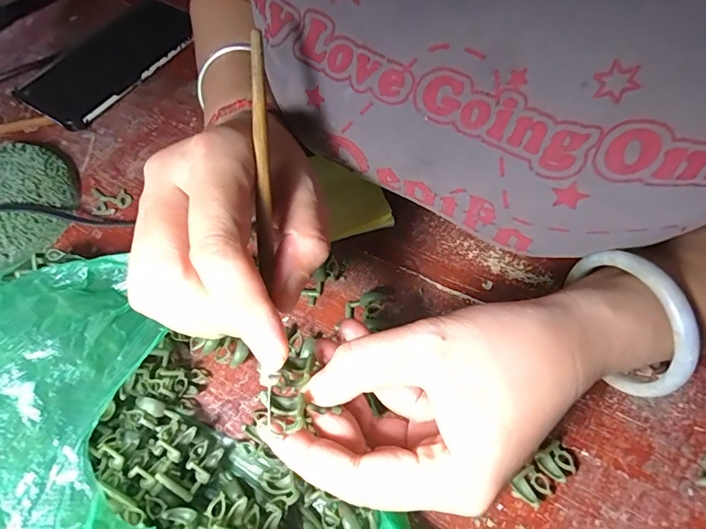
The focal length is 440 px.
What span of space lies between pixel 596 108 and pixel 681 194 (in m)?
0.049

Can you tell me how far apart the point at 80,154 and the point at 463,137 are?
32.2cm

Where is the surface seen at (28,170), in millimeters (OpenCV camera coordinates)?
(-241, -70, 328)

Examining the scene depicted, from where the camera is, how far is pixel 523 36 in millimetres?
168

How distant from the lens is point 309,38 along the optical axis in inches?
8.11

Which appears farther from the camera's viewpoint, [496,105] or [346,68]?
[346,68]

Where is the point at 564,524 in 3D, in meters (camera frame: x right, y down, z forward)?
(0.108, 0.133, 0.227)

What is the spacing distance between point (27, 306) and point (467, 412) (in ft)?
0.699

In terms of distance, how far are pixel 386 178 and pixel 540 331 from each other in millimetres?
108

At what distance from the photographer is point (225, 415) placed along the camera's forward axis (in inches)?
10.31

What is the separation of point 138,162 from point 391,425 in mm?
292

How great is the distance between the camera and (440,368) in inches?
6.44

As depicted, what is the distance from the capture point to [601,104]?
158 mm

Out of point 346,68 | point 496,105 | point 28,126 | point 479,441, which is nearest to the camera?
point 479,441

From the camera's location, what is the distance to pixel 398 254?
303 millimetres

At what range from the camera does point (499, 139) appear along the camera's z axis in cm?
18.5

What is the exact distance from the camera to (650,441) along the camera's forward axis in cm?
24.1

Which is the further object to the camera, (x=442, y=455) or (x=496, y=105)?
(x=496, y=105)

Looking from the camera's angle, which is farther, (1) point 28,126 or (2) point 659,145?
(1) point 28,126

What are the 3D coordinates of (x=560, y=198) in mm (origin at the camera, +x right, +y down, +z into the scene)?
(85, -27, 182)

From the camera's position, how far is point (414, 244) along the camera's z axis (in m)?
0.306

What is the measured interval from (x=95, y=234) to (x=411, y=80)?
0.855ft

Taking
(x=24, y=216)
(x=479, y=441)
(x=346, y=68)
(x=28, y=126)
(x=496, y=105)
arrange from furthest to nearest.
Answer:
(x=28, y=126)
(x=24, y=216)
(x=346, y=68)
(x=496, y=105)
(x=479, y=441)
